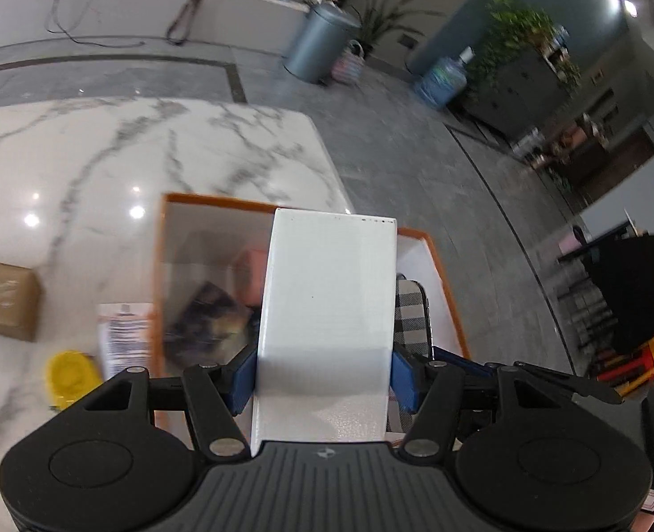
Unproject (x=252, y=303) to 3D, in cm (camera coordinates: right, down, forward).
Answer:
(-7.3, 3.7, 31.9)

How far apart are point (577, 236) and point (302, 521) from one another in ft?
9.91

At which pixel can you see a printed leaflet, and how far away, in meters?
[124,335], 0.259 meters

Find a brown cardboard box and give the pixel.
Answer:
(8, 301)

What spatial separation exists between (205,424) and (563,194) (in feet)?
16.52

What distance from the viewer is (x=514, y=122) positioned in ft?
8.83

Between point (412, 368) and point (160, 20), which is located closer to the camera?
point (412, 368)

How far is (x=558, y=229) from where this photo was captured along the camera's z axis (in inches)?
104.84

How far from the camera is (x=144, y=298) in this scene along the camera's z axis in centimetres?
29.9

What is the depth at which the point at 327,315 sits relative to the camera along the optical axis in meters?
0.14

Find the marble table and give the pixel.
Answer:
[102,152]

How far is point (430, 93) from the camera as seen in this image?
2.21m

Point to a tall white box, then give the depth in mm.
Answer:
(329, 295), 137 mm

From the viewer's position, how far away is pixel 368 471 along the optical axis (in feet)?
0.17

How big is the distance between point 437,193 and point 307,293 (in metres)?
1.59

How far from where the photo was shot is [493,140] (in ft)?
9.25

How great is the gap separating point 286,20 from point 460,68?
1400 mm

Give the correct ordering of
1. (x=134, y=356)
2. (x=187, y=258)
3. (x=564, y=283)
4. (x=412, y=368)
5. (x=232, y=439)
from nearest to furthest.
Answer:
(x=232, y=439), (x=412, y=368), (x=134, y=356), (x=187, y=258), (x=564, y=283)

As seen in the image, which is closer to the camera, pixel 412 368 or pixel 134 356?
pixel 412 368

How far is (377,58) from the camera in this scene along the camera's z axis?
6.693 ft

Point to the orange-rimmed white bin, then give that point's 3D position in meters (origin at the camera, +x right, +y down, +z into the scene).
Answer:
(440, 268), at (0.131, 0.003, 0.367)

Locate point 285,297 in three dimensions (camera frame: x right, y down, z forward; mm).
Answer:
(-17, 13, 137)
